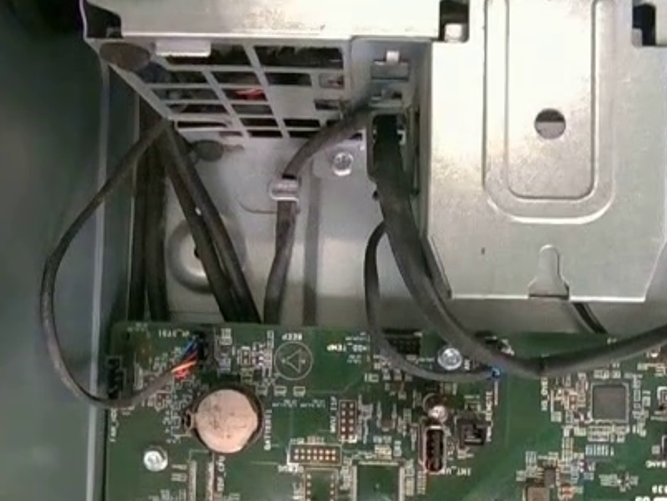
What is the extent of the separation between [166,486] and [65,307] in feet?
0.22

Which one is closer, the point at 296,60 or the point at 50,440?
the point at 296,60

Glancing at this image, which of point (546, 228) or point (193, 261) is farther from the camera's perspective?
point (193, 261)

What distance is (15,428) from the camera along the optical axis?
161 mm

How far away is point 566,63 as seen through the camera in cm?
13.4

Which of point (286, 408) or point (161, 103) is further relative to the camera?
point (286, 408)

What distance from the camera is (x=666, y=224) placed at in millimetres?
131

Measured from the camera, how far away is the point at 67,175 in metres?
0.19

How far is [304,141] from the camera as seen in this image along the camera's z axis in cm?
22.8

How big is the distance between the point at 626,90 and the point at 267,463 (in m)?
0.15

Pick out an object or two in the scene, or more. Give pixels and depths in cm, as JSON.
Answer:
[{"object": "drive cage", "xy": [551, 92], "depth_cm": 13.3}]

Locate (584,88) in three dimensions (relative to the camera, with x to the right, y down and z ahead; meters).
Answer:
(0.051, -0.033, 0.133)

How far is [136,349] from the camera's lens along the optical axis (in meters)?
0.21

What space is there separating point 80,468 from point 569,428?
0.505 feet

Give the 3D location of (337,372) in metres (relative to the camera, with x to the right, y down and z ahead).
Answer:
(0.001, 0.039, 0.211)

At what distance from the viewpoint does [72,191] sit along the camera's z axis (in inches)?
7.55

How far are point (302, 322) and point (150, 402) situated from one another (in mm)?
57

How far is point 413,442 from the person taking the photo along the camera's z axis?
0.685ft
